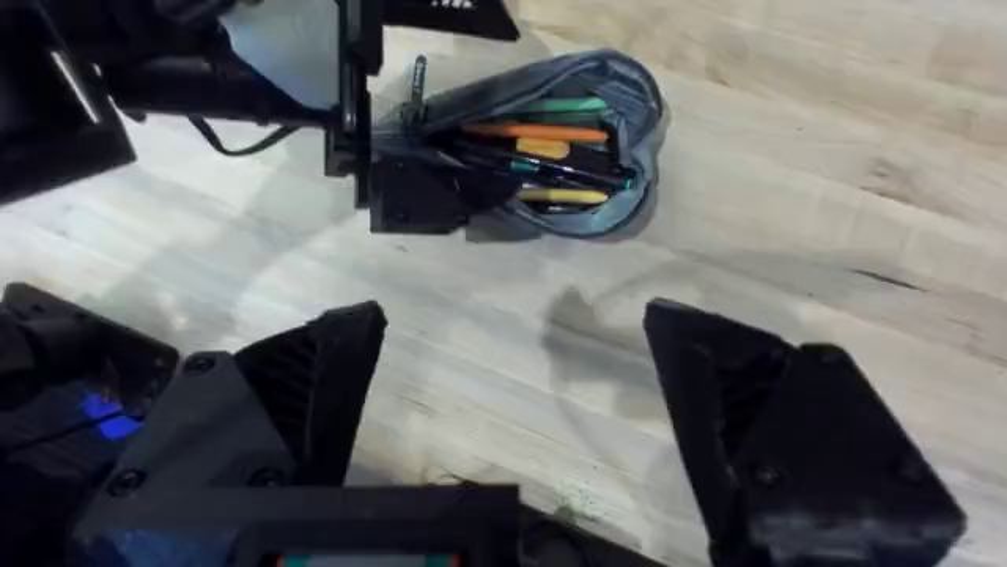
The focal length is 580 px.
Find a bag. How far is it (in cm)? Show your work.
Position in the image: (603, 73)
Endpoints: (502, 74), (551, 232)
Apparent span = √((551 − 502)² + (232 − 74)²) = 165 px
True span ≈ 11.9 cm
Depth = focal length × true span / apparent span = 580 × 11.9 / 165 = 41.8 cm
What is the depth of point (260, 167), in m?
0.53
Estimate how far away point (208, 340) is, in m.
0.55
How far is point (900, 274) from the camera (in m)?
0.43
